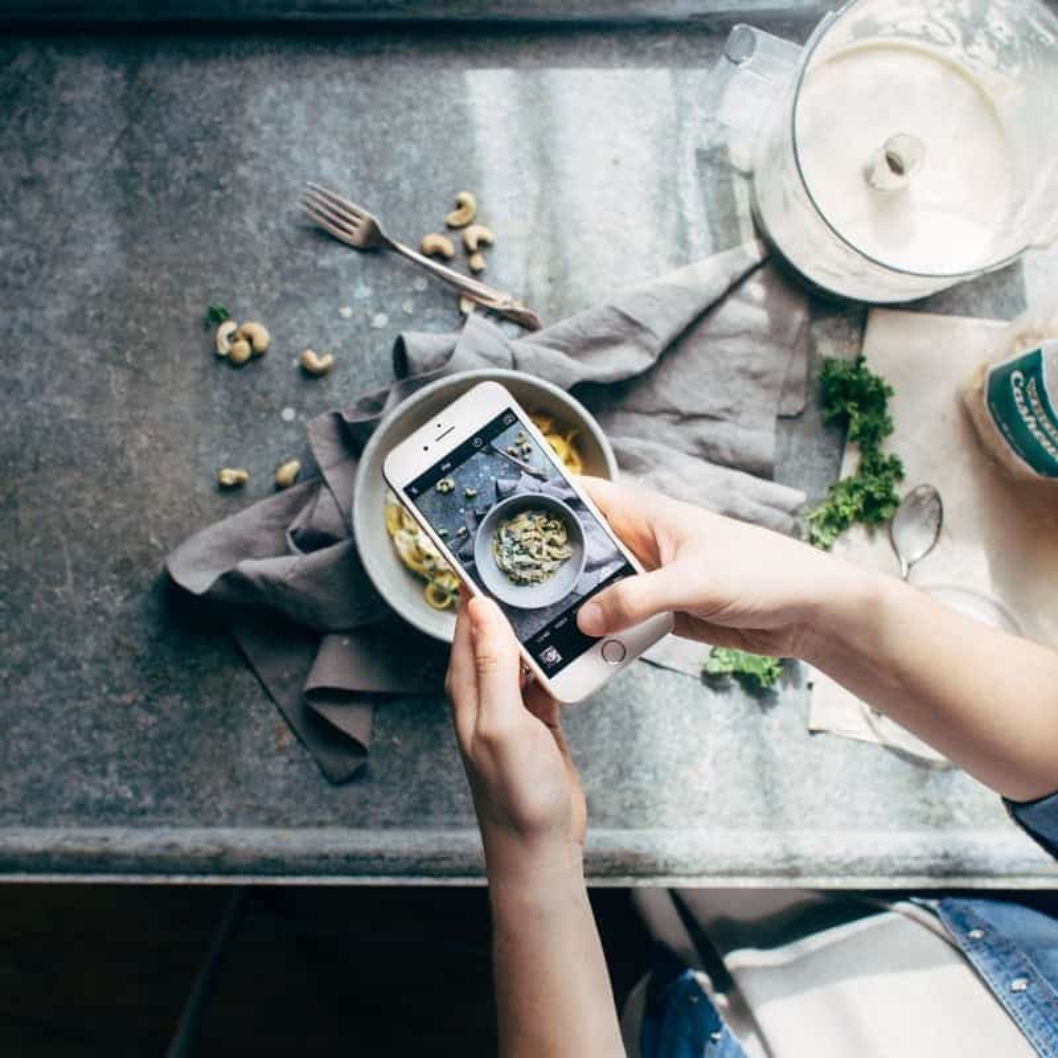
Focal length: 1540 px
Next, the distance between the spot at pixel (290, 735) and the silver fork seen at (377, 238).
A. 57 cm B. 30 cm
B
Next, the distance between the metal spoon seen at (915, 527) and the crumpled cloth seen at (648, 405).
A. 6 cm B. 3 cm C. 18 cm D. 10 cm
C
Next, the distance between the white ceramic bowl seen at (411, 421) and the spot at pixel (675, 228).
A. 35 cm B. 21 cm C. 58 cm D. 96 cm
B
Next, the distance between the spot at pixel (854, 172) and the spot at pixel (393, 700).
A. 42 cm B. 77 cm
A
